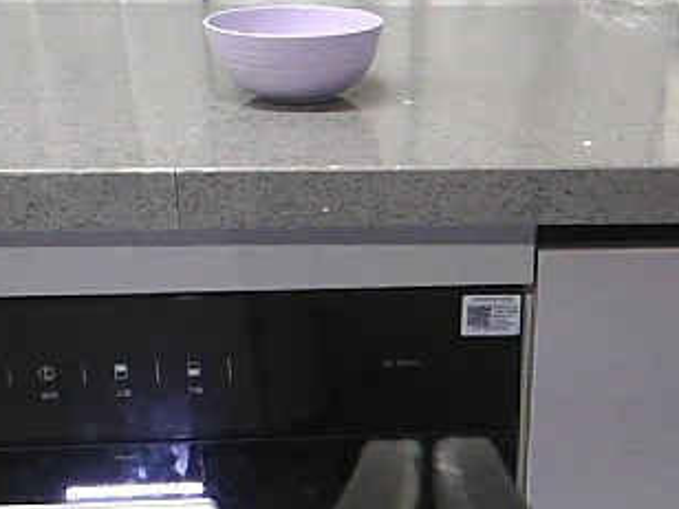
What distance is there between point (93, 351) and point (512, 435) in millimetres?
292

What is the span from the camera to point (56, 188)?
0.681m

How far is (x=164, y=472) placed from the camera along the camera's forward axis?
77.8cm

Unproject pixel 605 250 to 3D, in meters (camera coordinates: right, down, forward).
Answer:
(0.174, -0.003, 0.707)

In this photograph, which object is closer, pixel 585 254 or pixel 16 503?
pixel 585 254

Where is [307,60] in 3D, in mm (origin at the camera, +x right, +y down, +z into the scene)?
(-22, -137, 780)

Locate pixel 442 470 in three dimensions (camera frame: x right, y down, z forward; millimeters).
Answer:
(10, 21, 107)

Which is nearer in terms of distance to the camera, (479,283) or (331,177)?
(331,177)

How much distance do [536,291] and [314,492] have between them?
0.216 metres

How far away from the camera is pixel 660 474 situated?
0.776m

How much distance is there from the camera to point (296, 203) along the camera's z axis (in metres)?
0.683

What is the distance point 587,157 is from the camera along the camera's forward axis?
694mm

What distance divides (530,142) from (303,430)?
25.3 cm

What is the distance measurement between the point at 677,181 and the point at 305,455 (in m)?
0.316

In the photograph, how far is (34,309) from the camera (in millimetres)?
731

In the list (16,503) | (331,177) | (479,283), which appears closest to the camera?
(331,177)

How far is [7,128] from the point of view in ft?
2.528

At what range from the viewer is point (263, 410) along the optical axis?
76.0 centimetres

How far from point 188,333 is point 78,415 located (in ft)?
0.317

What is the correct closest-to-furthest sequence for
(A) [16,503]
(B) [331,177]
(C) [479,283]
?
(B) [331,177] < (C) [479,283] < (A) [16,503]

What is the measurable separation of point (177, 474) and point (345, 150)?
25.8 centimetres

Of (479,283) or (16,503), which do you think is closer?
(479,283)

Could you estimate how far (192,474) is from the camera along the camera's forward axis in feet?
2.557
